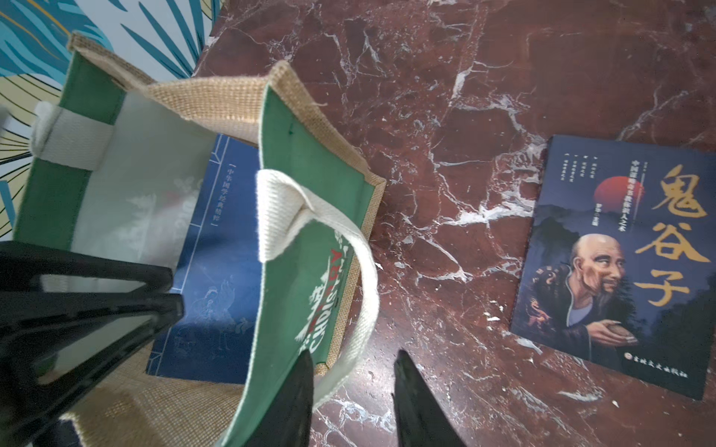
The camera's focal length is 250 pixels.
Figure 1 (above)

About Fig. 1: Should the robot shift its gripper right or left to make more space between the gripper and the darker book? Left
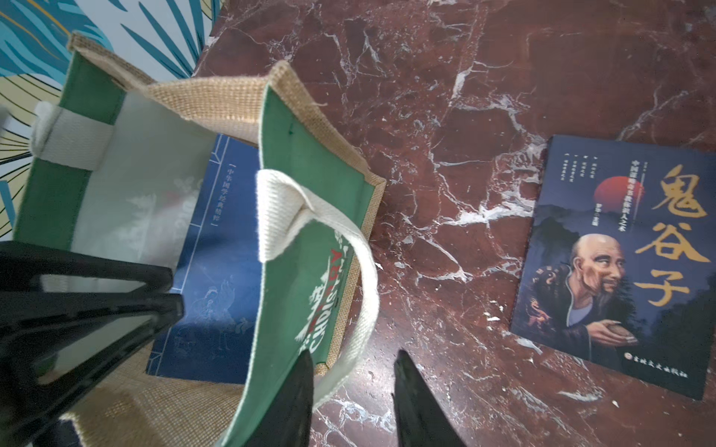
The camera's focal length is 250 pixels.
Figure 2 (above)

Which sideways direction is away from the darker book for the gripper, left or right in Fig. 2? Left
